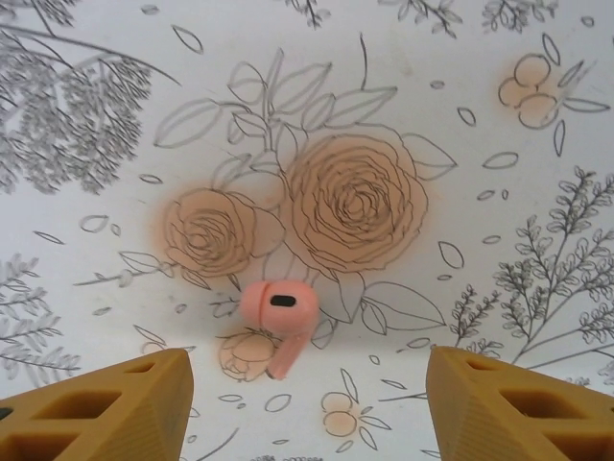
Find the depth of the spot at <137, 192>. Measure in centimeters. 10.5
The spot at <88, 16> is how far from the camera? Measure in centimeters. 9.3
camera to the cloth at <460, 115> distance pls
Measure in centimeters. 9.5
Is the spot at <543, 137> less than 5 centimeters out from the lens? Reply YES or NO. NO
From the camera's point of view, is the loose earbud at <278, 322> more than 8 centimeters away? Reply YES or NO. YES
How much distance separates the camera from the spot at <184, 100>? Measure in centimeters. 9.8
